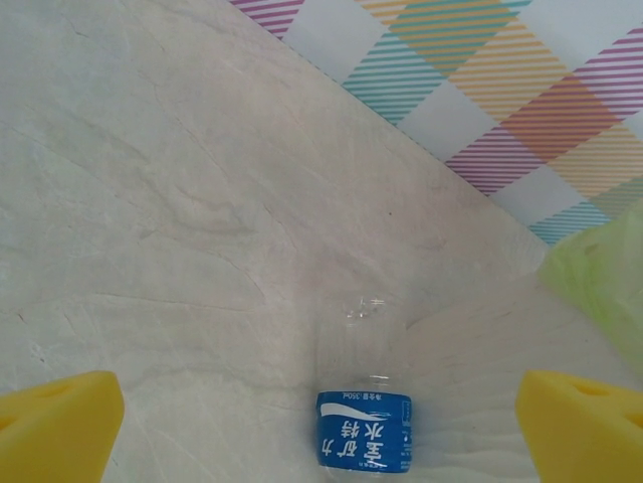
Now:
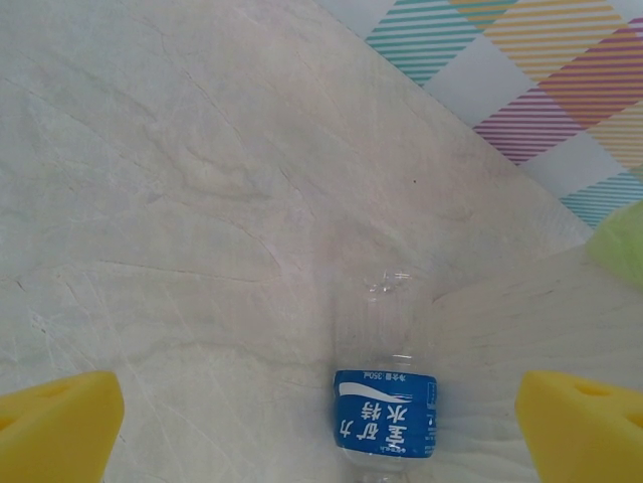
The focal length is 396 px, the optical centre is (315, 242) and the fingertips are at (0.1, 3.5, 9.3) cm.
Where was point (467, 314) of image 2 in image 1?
[437, 336]
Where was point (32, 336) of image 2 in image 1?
[32, 365]
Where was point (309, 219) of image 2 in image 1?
[292, 251]
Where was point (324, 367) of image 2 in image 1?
[307, 390]
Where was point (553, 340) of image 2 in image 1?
[510, 357]
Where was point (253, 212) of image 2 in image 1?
[239, 246]
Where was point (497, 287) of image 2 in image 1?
[464, 310]
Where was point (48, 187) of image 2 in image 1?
[49, 226]
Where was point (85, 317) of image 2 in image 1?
[82, 346]
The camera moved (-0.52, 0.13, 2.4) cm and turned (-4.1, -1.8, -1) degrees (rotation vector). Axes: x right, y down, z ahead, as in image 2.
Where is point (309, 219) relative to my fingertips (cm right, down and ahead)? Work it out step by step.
In image 1: (292, 251)
Lens distortion: small
Without the rotation = (292, 251) rotated by (4.1, 1.8, 1) degrees = (305, 222)
Shift in x = 305 - 309 = -4 px, too small to triangulate
Depth by eye ≈ 31.8 cm
Right of the camera = (x - centre x) * depth / focal length = (309 - 315) * 31.8 / 396 = -0.5 cm
Down from the camera = (y - centre y) * depth / focal length = (219 - 242) * 31.8 / 396 = -1.8 cm
Offset = (right, down, depth) - fingertips = (-0.5, -1.8, 31.8) - (0.1, 3.5, 9.3) = (-0.6, -5.3, 22.5) cm
Between the fingers? no
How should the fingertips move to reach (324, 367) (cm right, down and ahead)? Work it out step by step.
In image 1: (307, 390)
Lens distortion: small
Without the rotation = (307, 390) rotated by (4.1, 1.8, 1) degrees = (317, 358)
Shift in y = 358 - 367 = -9 px, too small to triangulate
Depth by eye ≈ 28.4 cm
Right of the camera = (x - centre x) * depth / focal length = (324 - 315) * 28.4 / 396 = 0.6 cm
Down from the camera = (y - centre y) * depth / focal length = (367 - 242) * 28.4 / 396 = 9.0 cm
Offset = (right, down, depth) - fingertips = (0.6, 9.0, 28.4) - (0.1, 3.5, 9.3) = (0.5, 5.5, 19.1) cm
Between the fingers? no
